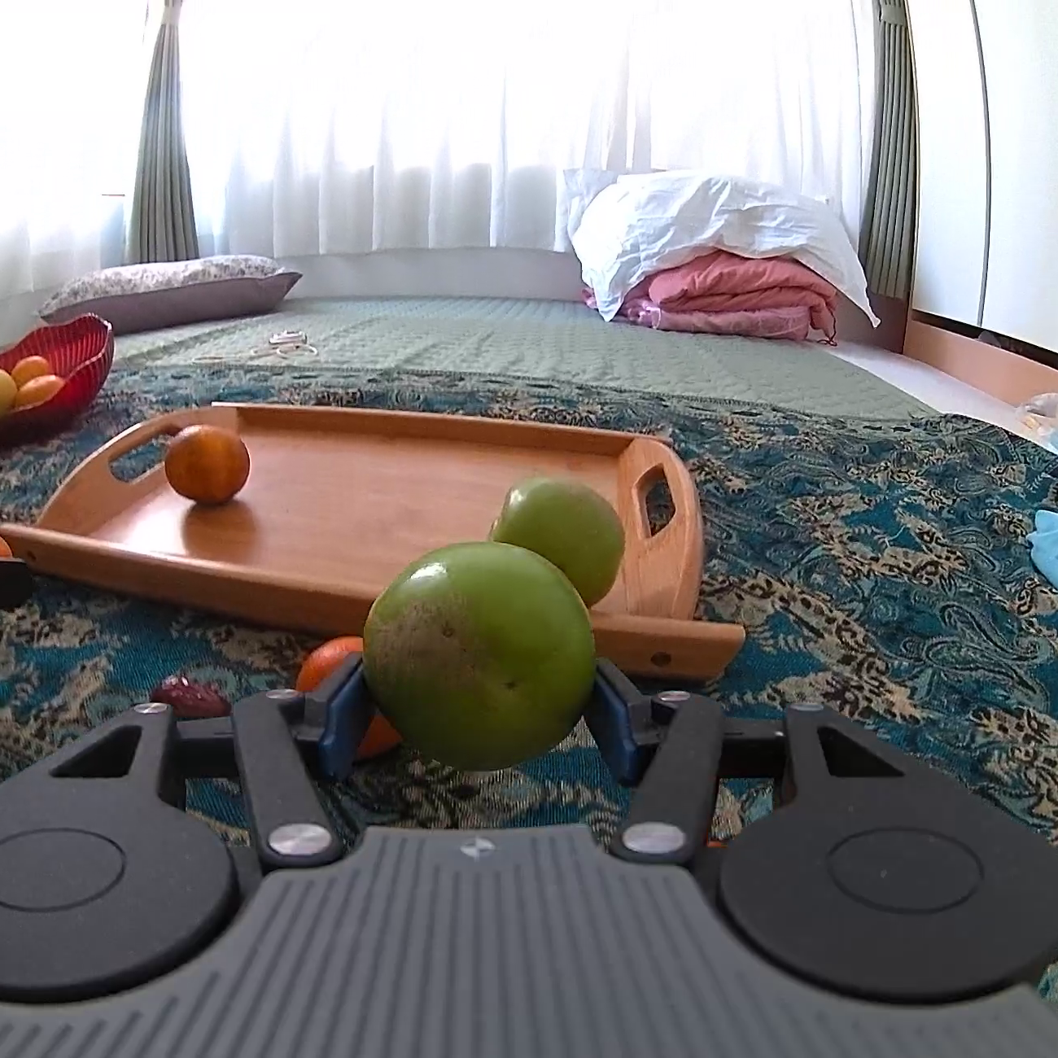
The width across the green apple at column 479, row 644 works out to 0.046 metres.
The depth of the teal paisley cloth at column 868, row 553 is 0.319 metres.
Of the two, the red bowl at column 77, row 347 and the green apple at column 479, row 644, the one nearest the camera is the green apple.
